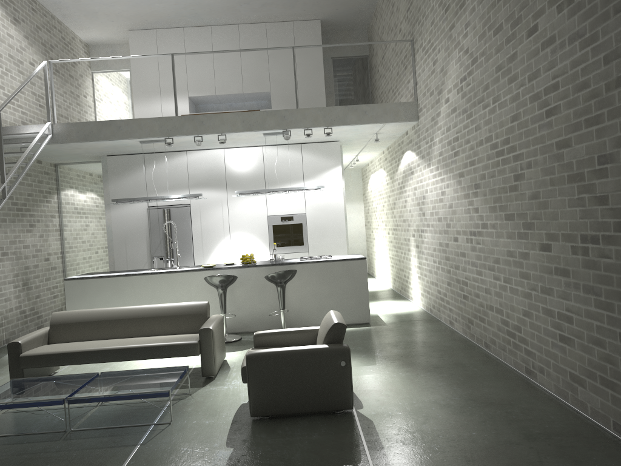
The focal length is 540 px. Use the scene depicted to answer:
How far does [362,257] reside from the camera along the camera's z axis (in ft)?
25.9

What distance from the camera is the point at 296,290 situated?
7878 mm

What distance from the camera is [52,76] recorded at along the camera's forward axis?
816cm

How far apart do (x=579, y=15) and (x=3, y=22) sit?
28.6 feet

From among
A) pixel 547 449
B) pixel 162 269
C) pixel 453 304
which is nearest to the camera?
pixel 547 449

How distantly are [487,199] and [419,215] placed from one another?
3.09 meters

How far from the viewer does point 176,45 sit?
38.6 ft

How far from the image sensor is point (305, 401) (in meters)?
4.25

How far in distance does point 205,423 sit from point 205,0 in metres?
8.73

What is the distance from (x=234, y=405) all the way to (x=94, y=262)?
6.70 metres

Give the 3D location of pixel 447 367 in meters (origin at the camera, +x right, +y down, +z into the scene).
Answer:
(1.38, 1.35, 5.39)

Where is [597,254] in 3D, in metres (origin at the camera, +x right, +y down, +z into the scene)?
(1.93, 0.14, 3.62)

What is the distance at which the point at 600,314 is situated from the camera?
3.63 meters

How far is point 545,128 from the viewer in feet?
13.9

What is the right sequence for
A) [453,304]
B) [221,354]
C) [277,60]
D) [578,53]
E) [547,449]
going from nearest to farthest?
[547,449] → [578,53] → [221,354] → [453,304] → [277,60]

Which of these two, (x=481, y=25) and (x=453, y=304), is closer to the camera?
(x=481, y=25)

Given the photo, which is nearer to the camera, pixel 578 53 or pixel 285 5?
pixel 578 53

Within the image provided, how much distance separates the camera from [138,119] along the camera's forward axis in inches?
322

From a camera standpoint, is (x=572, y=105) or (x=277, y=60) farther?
(x=277, y=60)

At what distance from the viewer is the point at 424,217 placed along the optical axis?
27.3 ft

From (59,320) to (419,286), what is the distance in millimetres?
5526

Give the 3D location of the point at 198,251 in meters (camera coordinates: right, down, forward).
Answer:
(-2.03, 0.33, 9.71)

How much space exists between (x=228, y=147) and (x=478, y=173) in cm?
520
